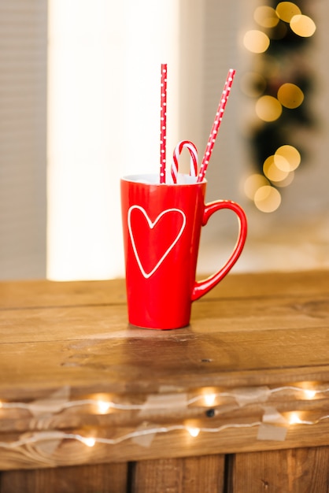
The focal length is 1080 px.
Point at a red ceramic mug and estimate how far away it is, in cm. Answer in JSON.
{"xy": [167, 249], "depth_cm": 105.7}
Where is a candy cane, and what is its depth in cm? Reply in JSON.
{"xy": [177, 157], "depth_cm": 110.4}
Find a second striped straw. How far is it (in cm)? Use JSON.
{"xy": [216, 124], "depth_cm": 106.3}
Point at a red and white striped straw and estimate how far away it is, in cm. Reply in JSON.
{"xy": [163, 124], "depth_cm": 106.8}
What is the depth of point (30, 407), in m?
0.924
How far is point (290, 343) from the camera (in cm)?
104.0
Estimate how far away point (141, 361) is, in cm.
98.0
